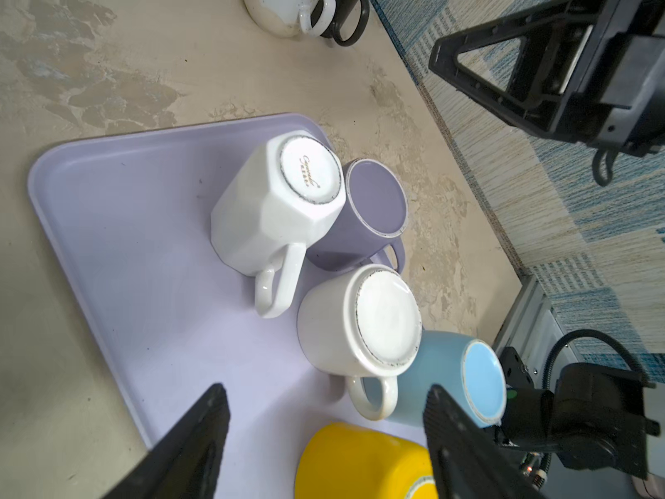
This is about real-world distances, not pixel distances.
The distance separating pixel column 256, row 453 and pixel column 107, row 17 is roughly 37.9 cm.
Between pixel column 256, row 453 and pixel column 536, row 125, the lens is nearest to pixel column 536, row 125.
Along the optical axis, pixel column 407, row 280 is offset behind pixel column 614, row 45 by 23.5 cm.
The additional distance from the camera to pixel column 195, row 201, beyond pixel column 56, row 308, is 6.5 cm.
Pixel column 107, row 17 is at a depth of 24.9 cm.
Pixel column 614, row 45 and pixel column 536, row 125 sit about 4.1 cm from each other.
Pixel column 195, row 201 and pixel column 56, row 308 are 11.5 cm apart.
